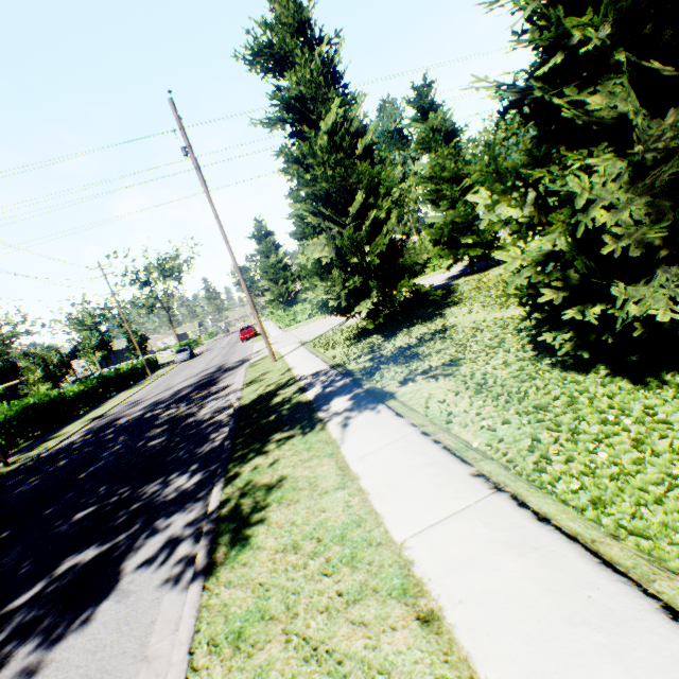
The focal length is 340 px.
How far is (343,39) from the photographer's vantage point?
10.9 metres

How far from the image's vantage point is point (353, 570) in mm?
3031

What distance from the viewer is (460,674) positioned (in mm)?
2035

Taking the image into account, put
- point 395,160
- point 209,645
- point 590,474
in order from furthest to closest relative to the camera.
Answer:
1. point 395,160
2. point 590,474
3. point 209,645

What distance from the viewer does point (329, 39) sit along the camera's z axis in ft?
37.4

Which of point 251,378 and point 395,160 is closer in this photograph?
point 251,378

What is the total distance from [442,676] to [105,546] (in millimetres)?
5350

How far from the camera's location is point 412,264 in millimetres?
12359

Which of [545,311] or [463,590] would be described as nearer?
[463,590]

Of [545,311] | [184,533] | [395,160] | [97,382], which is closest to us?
[184,533]

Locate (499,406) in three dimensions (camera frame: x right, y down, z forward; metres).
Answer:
(2.33, 0.98, 4.95)

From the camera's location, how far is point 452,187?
20.5 m

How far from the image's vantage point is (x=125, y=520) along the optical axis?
5.80 m

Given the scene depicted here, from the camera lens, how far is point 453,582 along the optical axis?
2604 millimetres

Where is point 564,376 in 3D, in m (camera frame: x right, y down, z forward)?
(3.40, 0.55, 5.12)

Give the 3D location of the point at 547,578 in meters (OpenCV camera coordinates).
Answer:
(1.47, 1.69, 2.39)

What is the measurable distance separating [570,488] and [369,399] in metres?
4.13

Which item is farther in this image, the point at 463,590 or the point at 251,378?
the point at 251,378

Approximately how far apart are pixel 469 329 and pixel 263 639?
860cm

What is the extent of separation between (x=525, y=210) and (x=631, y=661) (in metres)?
4.79

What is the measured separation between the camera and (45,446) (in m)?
15.9

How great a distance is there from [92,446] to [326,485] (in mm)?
12184

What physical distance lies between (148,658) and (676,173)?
7.40 meters
